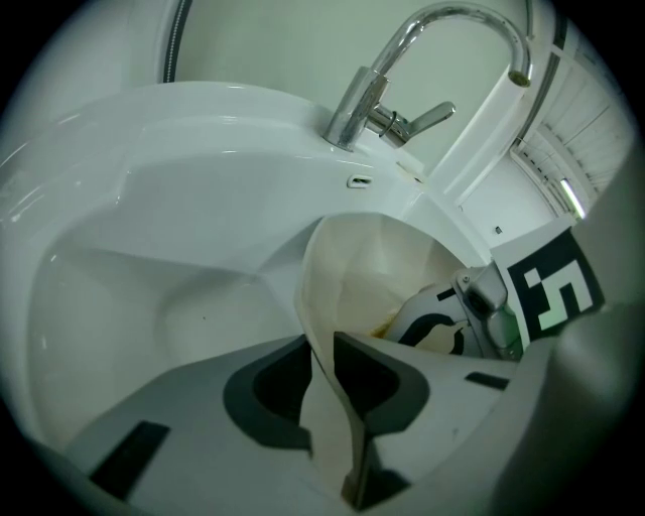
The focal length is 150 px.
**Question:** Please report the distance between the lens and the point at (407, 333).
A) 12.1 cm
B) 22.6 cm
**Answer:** A

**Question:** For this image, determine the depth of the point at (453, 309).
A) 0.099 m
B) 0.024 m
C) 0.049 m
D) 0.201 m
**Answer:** A

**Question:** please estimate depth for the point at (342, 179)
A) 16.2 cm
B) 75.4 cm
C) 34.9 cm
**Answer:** A

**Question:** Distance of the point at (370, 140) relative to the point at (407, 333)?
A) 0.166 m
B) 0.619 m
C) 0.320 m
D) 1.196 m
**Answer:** C

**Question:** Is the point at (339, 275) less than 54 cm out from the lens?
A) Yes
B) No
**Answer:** A

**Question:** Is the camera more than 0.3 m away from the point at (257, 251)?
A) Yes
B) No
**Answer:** B

